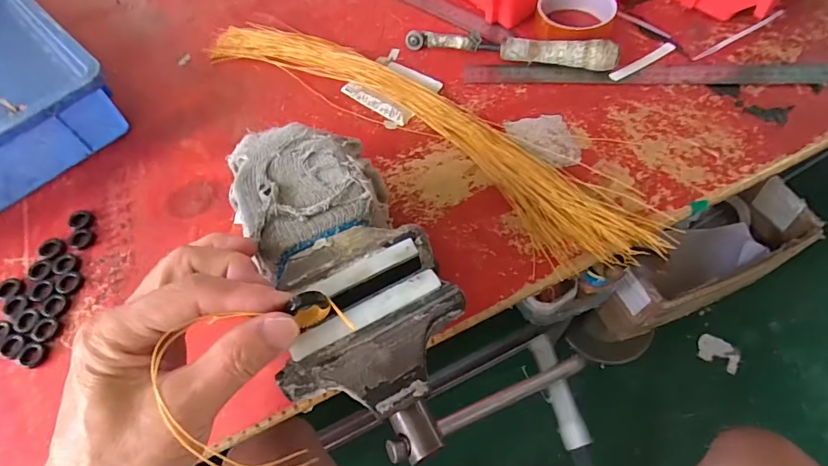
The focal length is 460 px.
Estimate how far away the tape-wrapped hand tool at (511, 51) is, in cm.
49.4
